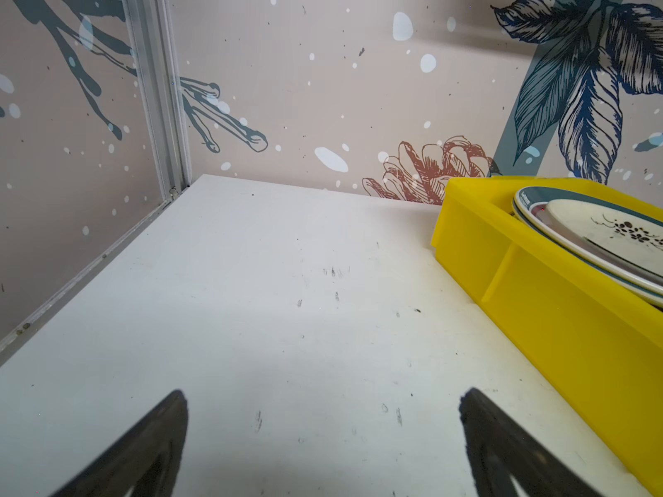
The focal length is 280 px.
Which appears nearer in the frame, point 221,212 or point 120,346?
point 120,346

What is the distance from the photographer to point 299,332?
0.817 feet

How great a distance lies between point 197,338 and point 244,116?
355mm

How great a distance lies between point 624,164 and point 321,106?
1.744ft

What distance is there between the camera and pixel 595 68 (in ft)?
1.394

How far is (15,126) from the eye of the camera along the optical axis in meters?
0.242

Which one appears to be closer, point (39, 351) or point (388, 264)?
point (39, 351)

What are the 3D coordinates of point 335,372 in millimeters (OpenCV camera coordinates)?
(3, 92, 223)

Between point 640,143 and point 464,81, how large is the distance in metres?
0.323

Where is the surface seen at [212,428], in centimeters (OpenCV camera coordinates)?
(-7.7, 10.9, 18.0)

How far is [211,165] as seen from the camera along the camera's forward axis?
0.492m

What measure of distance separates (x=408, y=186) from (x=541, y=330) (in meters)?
0.323

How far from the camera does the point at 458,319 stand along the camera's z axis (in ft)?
0.950

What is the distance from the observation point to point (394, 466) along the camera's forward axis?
0.585ft

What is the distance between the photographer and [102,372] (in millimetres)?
197

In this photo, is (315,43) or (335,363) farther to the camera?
(315,43)

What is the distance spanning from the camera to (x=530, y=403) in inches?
8.94
